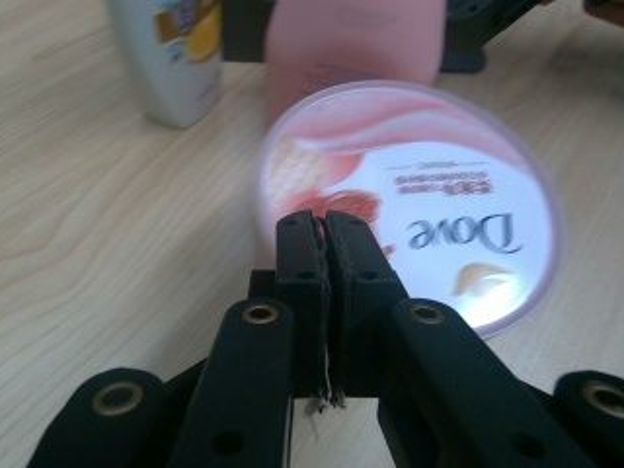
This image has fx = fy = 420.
farther from camera: the white bottle at (172, 53) or the pink Dove tub at (410, 221)?
Options: the pink Dove tub | the white bottle
Answer: the white bottle
Please report how much more distance separates the camera from the spot at (607, 264) than from the spot at (36, 275).
Options: 4.7 cm | 2.5 cm
Answer: 4.7 cm
Measure how far the pink Dove tub at (410, 221) and the white bottle at (172, 53) are from each other.
Options: 2.8 cm | 6.1 cm | 1.3 cm | 13.2 cm
Answer: 13.2 cm
So which is further, the spot at (22, 433) or the spot at (63, 75)?
Options: the spot at (22, 433) | the spot at (63, 75)
Answer: the spot at (63, 75)
